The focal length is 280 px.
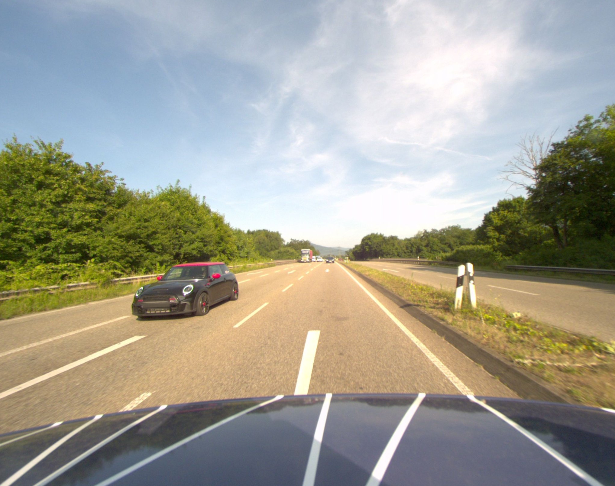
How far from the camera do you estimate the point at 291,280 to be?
1841 cm

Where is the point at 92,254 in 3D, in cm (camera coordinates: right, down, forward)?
(-1120, 64, 1543)

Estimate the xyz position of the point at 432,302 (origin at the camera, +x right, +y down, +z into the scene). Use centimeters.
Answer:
(360, 171, 755)

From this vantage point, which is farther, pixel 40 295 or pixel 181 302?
pixel 40 295

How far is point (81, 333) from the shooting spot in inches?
281

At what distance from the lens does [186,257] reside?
27027 millimetres

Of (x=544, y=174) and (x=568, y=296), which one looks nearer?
(x=568, y=296)

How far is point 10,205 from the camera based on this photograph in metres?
14.2

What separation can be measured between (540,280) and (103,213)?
2910cm

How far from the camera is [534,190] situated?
21339 millimetres

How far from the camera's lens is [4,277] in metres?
11.8

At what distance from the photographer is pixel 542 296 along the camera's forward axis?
9561mm

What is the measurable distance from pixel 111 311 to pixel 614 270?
2651cm

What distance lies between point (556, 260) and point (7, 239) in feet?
114

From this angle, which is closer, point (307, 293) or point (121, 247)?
point (307, 293)

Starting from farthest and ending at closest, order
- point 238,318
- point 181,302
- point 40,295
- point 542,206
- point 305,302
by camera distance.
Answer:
point 542,206 > point 40,295 > point 305,302 > point 238,318 > point 181,302

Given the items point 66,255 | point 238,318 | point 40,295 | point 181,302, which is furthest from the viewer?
point 66,255

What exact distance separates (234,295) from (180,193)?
20.0 metres

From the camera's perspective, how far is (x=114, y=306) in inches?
428

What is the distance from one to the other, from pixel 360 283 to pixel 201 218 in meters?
17.7

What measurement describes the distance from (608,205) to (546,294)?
61.4ft

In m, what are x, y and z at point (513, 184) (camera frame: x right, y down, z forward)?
(20.80, -5.79, 26.31)

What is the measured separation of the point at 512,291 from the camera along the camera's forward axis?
35.3ft
